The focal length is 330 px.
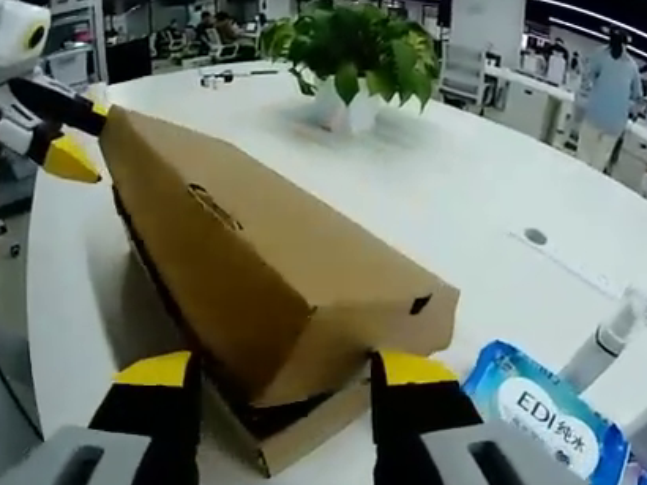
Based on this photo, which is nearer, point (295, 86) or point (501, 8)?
point (295, 86)

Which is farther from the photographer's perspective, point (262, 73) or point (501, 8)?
point (501, 8)

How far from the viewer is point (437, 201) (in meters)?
0.480

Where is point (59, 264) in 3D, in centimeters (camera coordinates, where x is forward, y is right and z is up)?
(30.4, -31.0, -3.5)

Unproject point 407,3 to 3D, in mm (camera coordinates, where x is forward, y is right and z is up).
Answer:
(4888, 1725, 4332)

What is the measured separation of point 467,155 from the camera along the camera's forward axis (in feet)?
2.117

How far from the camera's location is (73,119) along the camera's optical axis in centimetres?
23.4

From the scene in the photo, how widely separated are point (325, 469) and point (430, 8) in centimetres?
658.0

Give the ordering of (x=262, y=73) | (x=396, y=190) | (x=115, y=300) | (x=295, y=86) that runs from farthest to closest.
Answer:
1. (x=262, y=73)
2. (x=295, y=86)
3. (x=396, y=190)
4. (x=115, y=300)

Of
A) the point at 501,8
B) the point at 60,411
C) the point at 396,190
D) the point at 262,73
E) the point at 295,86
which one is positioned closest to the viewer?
the point at 60,411

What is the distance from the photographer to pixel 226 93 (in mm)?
953

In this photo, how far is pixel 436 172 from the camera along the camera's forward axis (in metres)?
0.561

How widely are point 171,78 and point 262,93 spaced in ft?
2.075

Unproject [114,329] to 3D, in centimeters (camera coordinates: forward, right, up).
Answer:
(25.5, -18.8, -8.5)

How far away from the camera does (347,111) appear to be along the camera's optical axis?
651mm

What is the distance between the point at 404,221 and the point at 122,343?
1.172 feet

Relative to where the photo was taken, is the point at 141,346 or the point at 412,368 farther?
the point at 141,346

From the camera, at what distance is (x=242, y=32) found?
190.99 inches

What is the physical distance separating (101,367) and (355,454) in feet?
0.698

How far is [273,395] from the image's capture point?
0.091 metres

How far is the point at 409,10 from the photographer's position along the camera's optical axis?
4959mm

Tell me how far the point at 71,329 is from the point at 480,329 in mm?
391

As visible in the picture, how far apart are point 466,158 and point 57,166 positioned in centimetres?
68.0
